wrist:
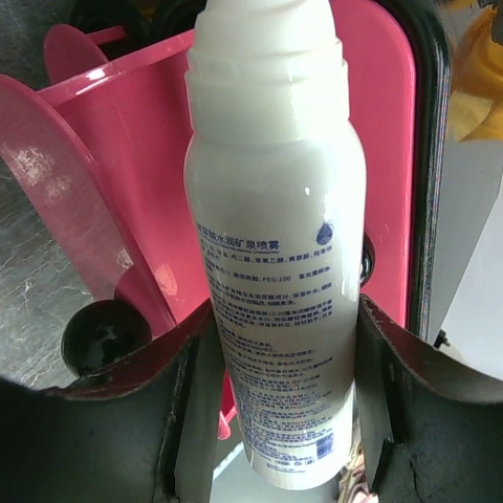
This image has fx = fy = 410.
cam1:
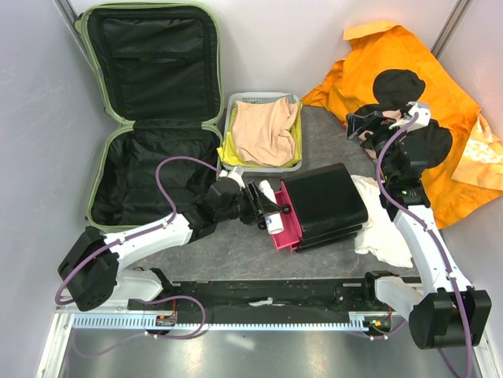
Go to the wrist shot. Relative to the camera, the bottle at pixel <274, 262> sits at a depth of 0.094 m.
